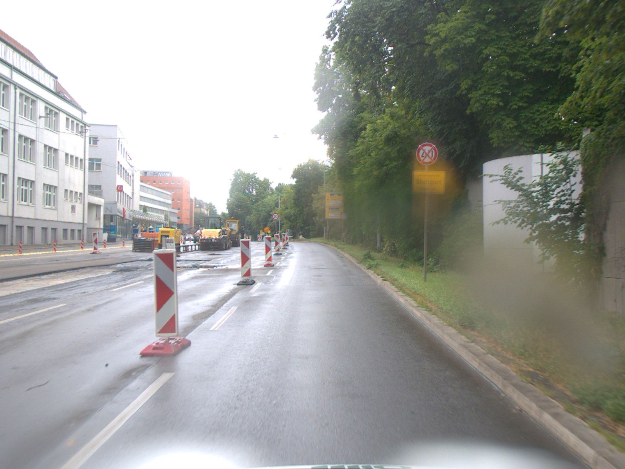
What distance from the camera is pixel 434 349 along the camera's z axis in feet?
27.5

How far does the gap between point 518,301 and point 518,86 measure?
1159 cm

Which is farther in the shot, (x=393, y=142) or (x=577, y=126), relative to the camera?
(x=393, y=142)

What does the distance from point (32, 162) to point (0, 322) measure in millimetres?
54655

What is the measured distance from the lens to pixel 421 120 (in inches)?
1213

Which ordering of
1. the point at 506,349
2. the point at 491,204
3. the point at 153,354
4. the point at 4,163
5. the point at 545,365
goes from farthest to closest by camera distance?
the point at 4,163, the point at 491,204, the point at 153,354, the point at 506,349, the point at 545,365

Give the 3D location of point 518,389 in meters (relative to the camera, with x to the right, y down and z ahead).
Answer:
(1.97, 1.41, 5.98)

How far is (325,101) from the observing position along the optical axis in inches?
2660

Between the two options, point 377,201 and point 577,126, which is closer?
point 577,126

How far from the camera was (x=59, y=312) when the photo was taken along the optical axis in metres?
11.9

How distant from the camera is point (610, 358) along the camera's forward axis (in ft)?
20.5

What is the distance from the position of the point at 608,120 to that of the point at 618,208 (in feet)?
5.79

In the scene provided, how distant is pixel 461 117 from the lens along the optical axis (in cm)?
2863

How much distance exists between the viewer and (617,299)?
1300 centimetres

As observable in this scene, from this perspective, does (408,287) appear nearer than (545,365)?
No

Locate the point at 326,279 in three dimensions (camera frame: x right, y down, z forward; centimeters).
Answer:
(45, 132, 1966)

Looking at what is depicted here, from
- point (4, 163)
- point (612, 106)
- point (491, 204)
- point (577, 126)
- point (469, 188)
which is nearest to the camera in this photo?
point (612, 106)

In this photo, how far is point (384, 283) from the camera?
57.4ft

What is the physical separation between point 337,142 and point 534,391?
59270 millimetres

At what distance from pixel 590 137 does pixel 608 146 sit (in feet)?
1.30

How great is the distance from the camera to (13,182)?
56645 millimetres

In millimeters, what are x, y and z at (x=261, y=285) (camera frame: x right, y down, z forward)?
(-1421, 1360, 17517)

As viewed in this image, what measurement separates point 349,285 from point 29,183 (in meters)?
51.6
